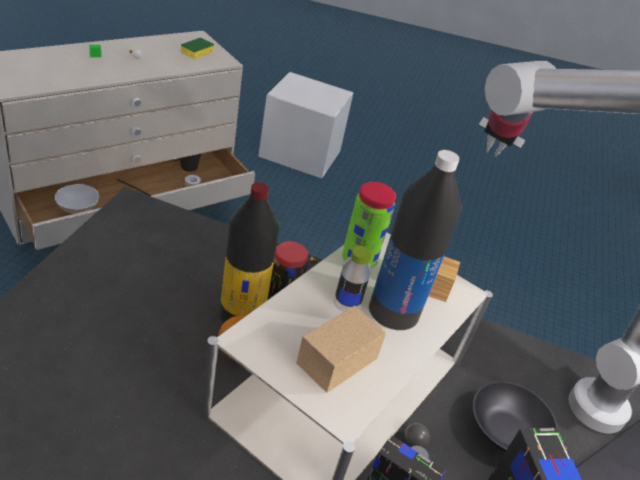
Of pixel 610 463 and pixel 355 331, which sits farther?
pixel 610 463

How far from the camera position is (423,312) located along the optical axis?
44.02 inches

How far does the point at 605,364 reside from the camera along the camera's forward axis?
3.857ft

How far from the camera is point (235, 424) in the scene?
1.103m

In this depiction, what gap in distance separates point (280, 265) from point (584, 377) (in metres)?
0.658

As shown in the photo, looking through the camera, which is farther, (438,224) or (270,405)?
(270,405)

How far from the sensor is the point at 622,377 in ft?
3.771

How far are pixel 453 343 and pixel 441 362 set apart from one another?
7.0cm

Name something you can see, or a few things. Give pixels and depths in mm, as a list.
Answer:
- bottle [249,255]: 1147 mm

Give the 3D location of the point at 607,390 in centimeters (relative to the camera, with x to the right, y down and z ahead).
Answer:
(52.4, 27.5, 120.0)

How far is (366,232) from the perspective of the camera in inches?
43.89

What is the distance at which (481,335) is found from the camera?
1375mm

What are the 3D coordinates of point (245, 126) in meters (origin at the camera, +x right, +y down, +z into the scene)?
(-0.350, -0.533, 3.089)

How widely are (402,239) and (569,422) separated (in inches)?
21.91

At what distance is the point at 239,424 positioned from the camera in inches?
43.46

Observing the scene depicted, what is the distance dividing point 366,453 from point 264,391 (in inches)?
8.15

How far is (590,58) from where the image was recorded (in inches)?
174.46
